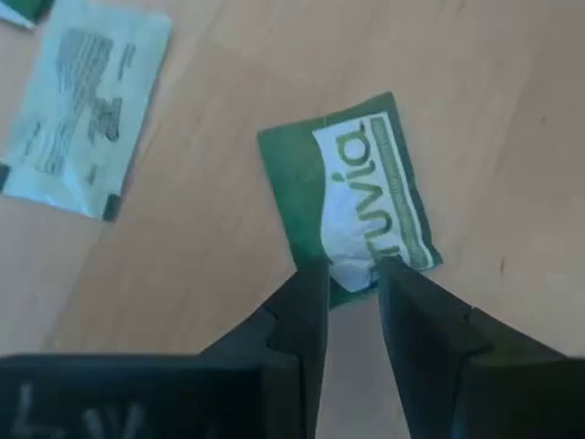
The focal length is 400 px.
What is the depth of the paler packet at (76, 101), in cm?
10.8
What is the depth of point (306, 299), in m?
0.077
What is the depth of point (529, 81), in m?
0.119
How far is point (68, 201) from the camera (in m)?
0.105
